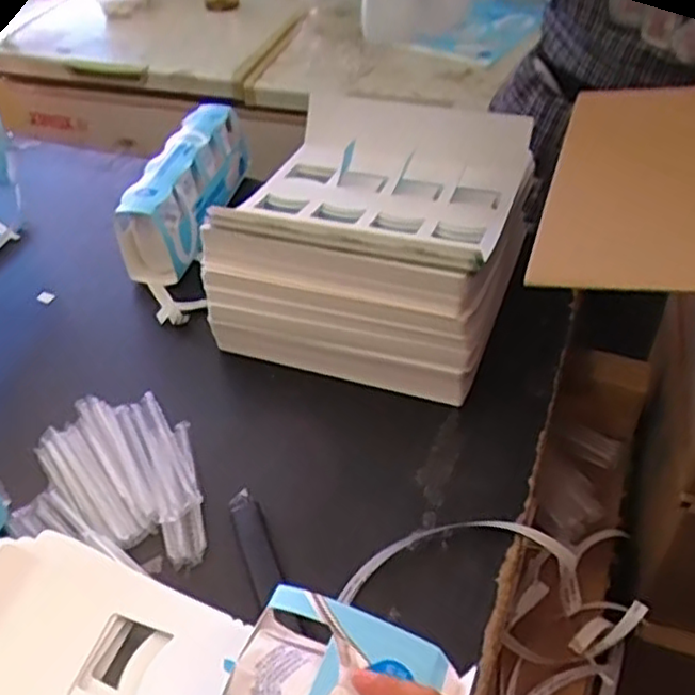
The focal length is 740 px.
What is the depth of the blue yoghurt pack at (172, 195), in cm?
93.8
